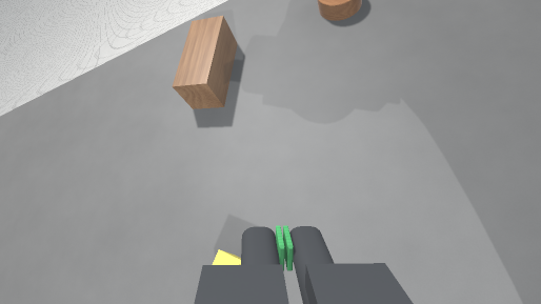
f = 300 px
Pixel column 457, row 7 and the block at column 206, row 63 sit about 0.239 m from each other.
Judging by eye, the block at column 206, row 63 is 0.290 m from the camera.
Measured from the camera, the farther of pixel column 501, row 65 and pixel column 411, row 269 is pixel column 501, row 65.
From where the picture was taken, pixel column 476, row 268 is about 0.204 m away.
Measured in 3D, the distance from pixel column 438, row 163 to pixel column 411, row 269 is 0.080 m.
In camera coordinates, pixel column 4, row 287 has a depth of 0.297 m.
